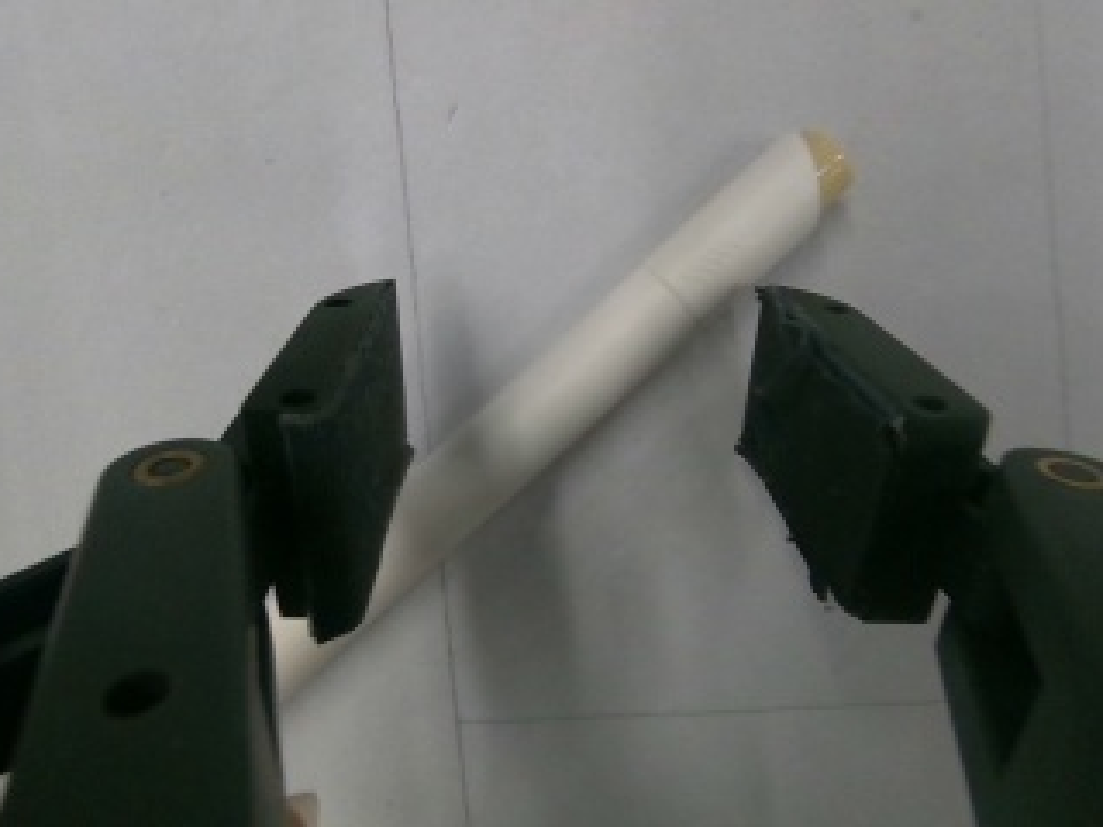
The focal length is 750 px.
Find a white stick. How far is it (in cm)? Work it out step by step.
Location: (739, 236)
Opposite edges: (562, 342), (615, 401)
Apparent size = sqrt((615 - 562)^2 + (401 - 342)^2) = 79 px
Actual size ≈ 1.1 cm
Distance from the camera = focal length * actual size / apparent size = 750 * 1.1 / 79 = 10.4 cm
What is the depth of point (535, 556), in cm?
11.5
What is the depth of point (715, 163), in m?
0.11
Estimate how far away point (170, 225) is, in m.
0.12
